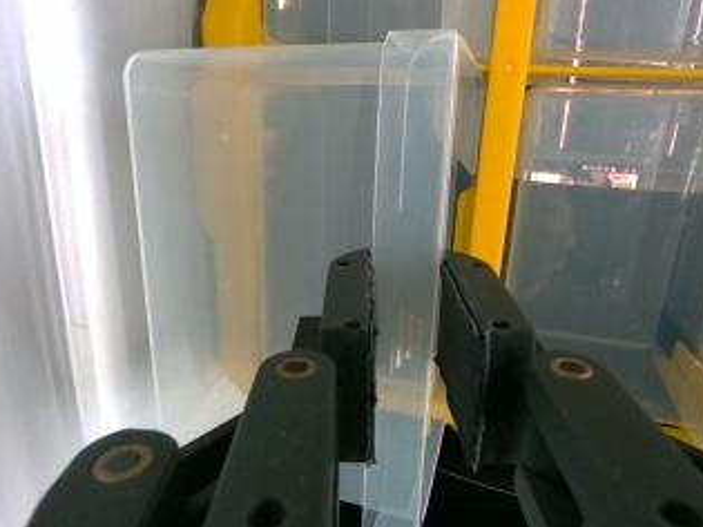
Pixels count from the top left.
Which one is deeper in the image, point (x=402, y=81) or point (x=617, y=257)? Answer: Point (x=617, y=257).
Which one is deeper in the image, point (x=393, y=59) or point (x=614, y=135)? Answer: Point (x=614, y=135).
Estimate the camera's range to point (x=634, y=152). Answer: 159 millimetres.
